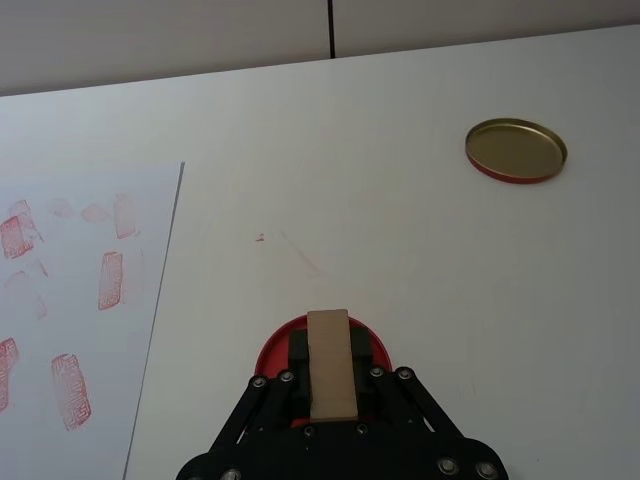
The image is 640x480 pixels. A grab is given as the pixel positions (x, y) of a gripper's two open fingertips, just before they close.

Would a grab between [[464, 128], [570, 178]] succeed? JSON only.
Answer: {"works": true}

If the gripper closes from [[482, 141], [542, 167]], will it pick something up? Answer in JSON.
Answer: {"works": false, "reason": "slips"}

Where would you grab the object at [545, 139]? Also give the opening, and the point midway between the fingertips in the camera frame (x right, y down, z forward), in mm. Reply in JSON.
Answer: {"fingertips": [[451, 135], [579, 173]], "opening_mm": 89, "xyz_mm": [137, -62, 278]}

